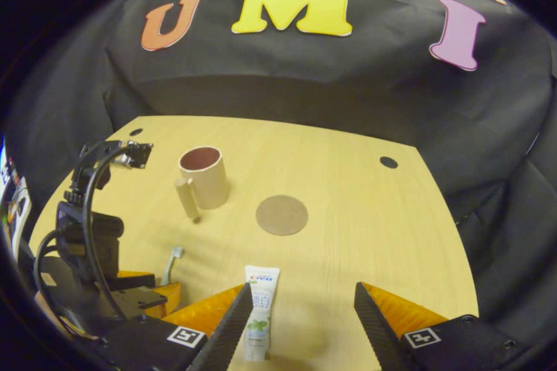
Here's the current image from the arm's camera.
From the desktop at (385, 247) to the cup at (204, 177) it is 32.5 cm.
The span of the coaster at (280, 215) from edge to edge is 9.4 cm.
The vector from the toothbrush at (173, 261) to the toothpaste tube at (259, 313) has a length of 16.7 cm.
